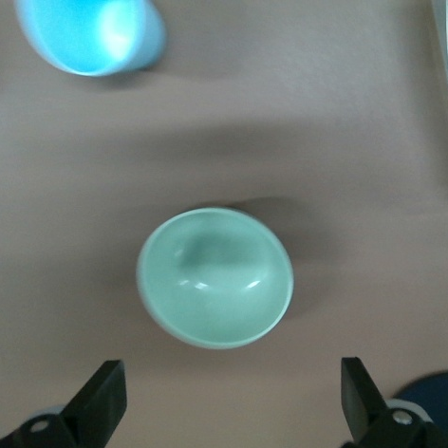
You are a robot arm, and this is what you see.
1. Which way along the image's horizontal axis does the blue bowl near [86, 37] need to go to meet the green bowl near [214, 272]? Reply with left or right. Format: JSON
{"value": "right"}
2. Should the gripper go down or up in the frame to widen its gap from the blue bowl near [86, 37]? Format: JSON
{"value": "down"}
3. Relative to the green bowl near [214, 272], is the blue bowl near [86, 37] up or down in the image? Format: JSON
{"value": "up"}
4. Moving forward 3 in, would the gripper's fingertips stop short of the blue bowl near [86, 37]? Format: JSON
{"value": true}
